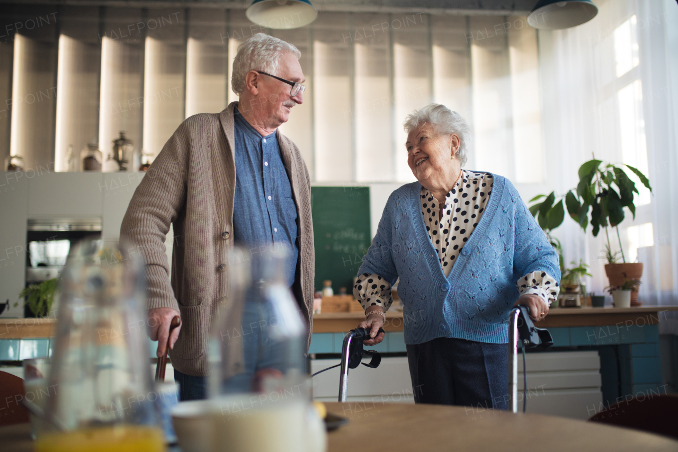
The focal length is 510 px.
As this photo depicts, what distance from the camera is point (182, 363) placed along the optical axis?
1.40 m

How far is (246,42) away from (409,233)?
0.84m

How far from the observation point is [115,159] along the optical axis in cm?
504

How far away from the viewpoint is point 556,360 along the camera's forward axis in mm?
3045

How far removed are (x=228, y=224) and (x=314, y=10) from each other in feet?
9.65

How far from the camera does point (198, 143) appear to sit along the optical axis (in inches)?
59.2

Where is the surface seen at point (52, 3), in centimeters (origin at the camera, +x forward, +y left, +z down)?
(571, 318, -247)

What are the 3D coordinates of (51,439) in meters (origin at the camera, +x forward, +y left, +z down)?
(0.42, 0.23, 0.17)

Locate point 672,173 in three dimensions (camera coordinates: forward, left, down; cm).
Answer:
(381, -247, -39)

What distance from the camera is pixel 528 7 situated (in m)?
5.88

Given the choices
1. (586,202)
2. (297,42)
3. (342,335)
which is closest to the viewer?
(342,335)

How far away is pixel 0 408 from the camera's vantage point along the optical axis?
1117mm

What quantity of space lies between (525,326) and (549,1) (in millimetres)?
3069

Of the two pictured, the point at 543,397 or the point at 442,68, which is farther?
the point at 442,68

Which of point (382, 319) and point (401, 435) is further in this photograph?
point (382, 319)

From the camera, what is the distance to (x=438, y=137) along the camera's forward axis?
178 centimetres

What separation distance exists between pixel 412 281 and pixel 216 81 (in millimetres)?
4738

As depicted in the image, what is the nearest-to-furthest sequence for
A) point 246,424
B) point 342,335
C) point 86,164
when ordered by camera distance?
1. point 246,424
2. point 342,335
3. point 86,164

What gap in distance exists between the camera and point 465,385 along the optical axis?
5.01 feet

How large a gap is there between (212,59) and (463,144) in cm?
464

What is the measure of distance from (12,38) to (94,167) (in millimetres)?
2060

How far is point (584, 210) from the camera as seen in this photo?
375cm

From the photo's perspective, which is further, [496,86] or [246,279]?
[496,86]
